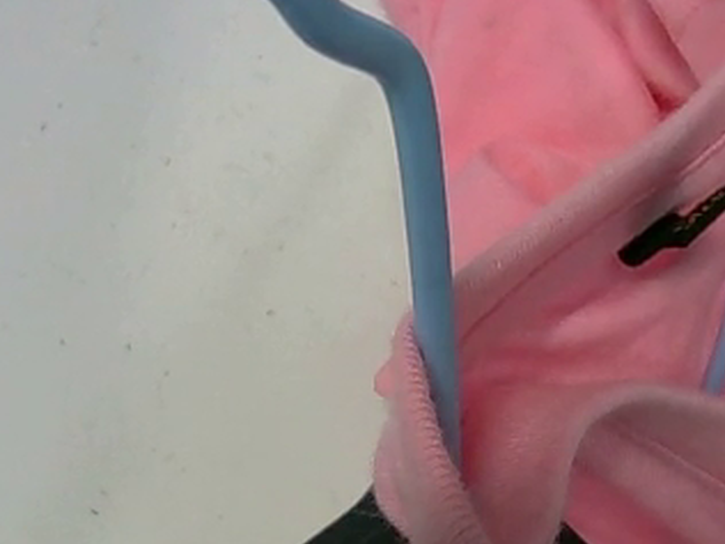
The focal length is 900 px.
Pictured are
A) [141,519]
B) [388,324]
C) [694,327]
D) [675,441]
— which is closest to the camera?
[675,441]

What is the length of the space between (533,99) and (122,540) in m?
0.20

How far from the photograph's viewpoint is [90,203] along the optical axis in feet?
1.07

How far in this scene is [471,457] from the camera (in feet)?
0.38

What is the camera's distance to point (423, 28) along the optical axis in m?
0.27

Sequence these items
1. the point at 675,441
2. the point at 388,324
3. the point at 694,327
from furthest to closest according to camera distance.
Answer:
the point at 388,324 → the point at 694,327 → the point at 675,441

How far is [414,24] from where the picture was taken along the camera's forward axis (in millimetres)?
272

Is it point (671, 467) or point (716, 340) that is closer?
point (671, 467)

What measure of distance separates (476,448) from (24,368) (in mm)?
260

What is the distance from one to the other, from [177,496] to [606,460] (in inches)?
7.24

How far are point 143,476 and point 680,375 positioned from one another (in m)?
0.20

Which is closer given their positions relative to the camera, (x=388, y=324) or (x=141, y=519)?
(x=388, y=324)

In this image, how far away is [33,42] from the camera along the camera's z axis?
0.34 meters

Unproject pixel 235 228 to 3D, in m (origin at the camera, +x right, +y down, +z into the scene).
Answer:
(-0.040, -0.014, 0.303)

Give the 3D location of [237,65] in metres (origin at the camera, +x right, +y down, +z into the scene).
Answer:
(-0.039, -0.066, 0.304)

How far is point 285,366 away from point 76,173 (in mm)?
104

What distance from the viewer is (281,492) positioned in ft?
0.96

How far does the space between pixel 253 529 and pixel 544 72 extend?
0.17 meters

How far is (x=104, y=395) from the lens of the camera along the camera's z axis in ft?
1.06

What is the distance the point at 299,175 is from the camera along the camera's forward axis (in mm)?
293

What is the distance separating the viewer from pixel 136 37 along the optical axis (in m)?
0.32

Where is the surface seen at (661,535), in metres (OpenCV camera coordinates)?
(0.062, 0.055, 0.176)

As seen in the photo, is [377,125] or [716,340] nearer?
[716,340]
